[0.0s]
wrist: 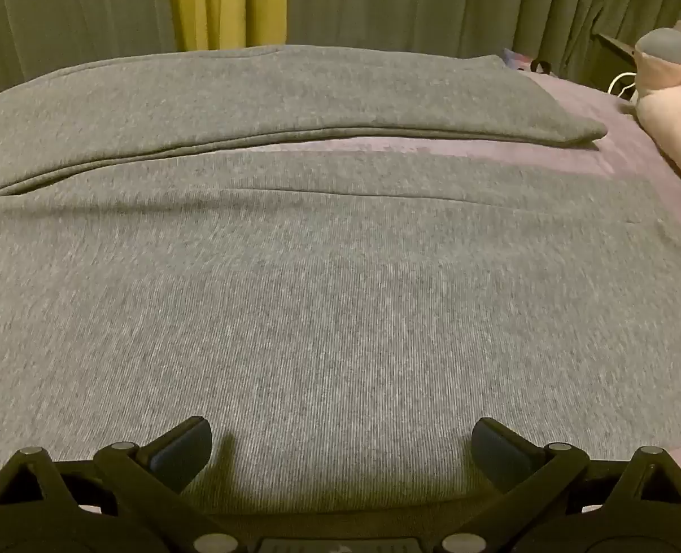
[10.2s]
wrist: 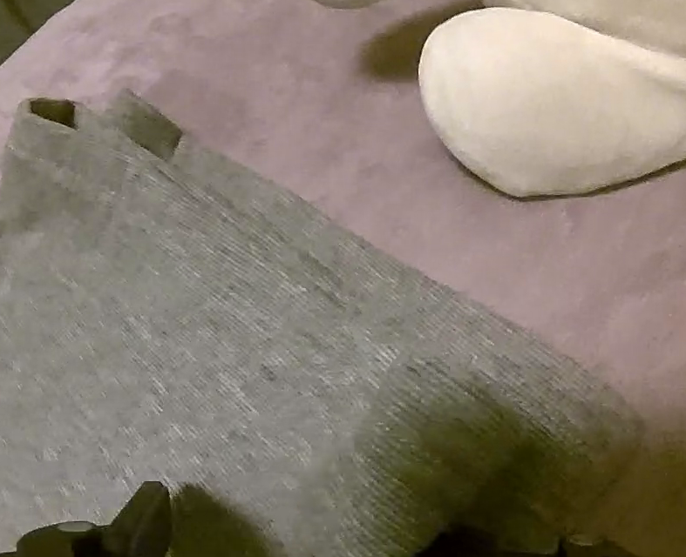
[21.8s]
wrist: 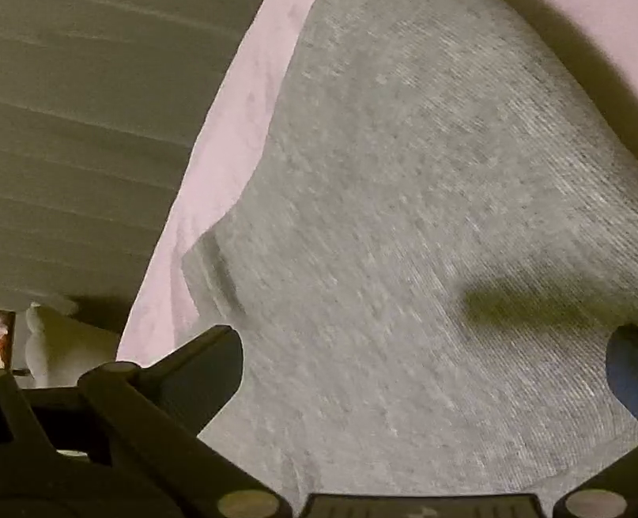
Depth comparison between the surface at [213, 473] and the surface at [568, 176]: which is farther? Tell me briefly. The farther one is the surface at [568, 176].
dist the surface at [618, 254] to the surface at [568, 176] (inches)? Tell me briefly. 0.9 inches or so.
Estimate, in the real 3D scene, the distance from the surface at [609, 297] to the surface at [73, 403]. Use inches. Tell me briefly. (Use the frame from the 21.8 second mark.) About 4.4 inches, straight-line.
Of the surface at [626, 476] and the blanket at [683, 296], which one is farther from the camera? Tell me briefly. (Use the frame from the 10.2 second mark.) The blanket at [683, 296] sits farther back.
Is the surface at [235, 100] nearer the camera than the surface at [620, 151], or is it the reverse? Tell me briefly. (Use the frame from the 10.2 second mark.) The nearer one is the surface at [620, 151].
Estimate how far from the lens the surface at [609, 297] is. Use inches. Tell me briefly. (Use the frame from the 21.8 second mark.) Approximately 4.8 inches.
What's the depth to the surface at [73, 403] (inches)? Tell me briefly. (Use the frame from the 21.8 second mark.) Its depth is about 3.6 inches.
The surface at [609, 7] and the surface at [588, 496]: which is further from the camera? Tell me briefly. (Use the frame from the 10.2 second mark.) The surface at [609, 7] is more distant.
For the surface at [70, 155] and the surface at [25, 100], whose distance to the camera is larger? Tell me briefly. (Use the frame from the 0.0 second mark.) The farther one is the surface at [25, 100].
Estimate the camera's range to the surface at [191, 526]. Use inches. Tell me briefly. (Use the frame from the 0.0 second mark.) I'd say 2.2 inches.
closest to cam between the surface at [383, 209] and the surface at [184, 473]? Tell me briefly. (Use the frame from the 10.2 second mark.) It looks like the surface at [184, 473] is nearer.
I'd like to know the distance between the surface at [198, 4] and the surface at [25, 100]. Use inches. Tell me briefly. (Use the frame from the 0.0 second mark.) It's about 28.1 inches.
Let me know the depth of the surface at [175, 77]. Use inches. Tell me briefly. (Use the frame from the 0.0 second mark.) About 12.9 inches.
